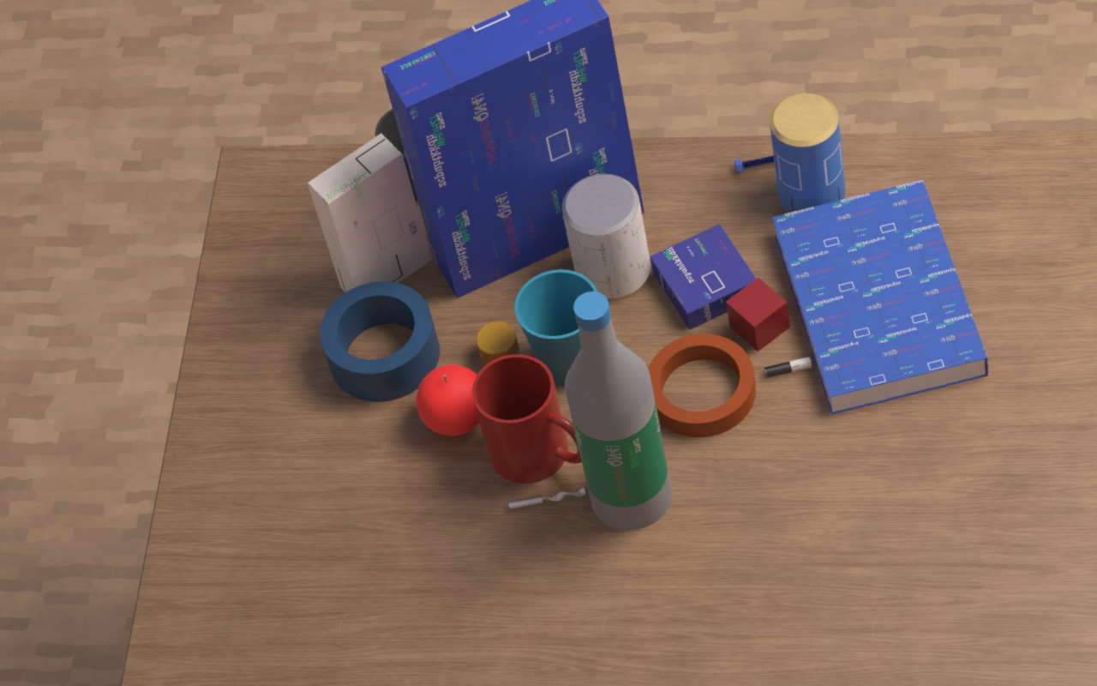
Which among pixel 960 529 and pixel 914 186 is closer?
pixel 960 529

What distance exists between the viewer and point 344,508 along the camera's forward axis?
9.485 ft

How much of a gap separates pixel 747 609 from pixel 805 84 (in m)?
1.464

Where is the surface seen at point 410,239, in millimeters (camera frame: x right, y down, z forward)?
(-136, -101, 3004)

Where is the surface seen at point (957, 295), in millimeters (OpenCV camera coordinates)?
(387, -45, 2900)

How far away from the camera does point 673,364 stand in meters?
2.921

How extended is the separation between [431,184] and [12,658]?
3.797ft

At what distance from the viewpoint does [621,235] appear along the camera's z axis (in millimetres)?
2911

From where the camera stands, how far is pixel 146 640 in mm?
2836

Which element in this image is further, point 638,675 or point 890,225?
point 890,225

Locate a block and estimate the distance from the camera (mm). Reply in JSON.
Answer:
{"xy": [758, 314], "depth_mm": 2905}

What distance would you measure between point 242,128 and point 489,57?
143.8 cm

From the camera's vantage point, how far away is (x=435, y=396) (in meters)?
2.879

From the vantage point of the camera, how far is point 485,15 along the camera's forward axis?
13.944 ft

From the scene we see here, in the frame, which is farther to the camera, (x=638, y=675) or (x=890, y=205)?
(x=890, y=205)

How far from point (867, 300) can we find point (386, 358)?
46.0cm

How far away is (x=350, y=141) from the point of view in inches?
163.37

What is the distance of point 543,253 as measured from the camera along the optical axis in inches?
119.01
